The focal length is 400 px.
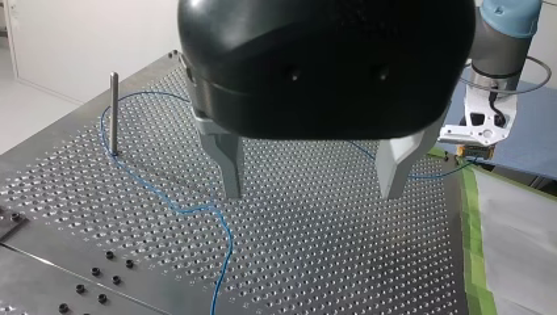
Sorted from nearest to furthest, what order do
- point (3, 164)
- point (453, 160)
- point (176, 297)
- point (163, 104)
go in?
point (176, 297)
point (3, 164)
point (163, 104)
point (453, 160)

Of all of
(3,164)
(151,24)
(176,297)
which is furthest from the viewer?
(151,24)

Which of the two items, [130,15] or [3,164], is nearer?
[3,164]

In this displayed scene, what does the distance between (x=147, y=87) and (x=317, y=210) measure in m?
0.490

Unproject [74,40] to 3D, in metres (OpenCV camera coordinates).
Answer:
(-0.892, -0.556, 1.711)

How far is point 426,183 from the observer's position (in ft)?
2.996

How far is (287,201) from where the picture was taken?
733 millimetres

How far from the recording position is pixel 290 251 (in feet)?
2.108

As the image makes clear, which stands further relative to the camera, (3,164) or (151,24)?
(151,24)

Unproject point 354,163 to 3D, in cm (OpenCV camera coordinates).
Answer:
(16.0, -1.5, 89.7)

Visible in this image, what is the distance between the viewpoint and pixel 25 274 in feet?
1.621

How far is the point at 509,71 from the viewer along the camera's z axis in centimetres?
63.3

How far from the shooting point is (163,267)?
556mm

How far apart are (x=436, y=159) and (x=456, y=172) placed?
5.7 cm

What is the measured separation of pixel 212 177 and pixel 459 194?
0.564m

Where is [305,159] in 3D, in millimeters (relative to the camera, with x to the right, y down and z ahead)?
(48, -23, 858)

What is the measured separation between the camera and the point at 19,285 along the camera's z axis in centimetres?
48.2

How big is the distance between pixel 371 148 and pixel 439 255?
12.61 inches

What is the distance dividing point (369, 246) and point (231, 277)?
0.260 meters

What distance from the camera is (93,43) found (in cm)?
169.5

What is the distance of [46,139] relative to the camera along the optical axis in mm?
692

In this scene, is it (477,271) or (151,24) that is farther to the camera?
(151,24)

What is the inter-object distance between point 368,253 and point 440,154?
1.587ft
